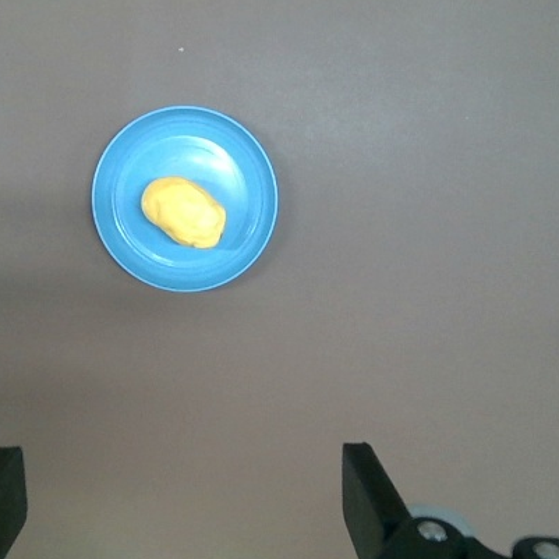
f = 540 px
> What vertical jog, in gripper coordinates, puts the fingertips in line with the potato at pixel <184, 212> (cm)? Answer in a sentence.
For the arm to point straight at the potato at pixel <184, 212>, its up/down shift in the gripper's own frame is 6.0 cm up.
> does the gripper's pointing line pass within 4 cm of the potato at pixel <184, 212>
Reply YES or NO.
NO.
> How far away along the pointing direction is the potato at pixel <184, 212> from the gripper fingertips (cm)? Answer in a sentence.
The remaining forward travel before the fingers are even with the potato at pixel <184, 212> is 38.6 cm.
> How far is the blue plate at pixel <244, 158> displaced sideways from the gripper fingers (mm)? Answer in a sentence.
The sideways correction needed to align the end effector with the blue plate at pixel <244, 158> is 41 mm right.
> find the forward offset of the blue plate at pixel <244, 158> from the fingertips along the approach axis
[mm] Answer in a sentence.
Along the gripper's pointing direction, the blue plate at pixel <244, 158> lies ahead of the fingertips by 417 mm.
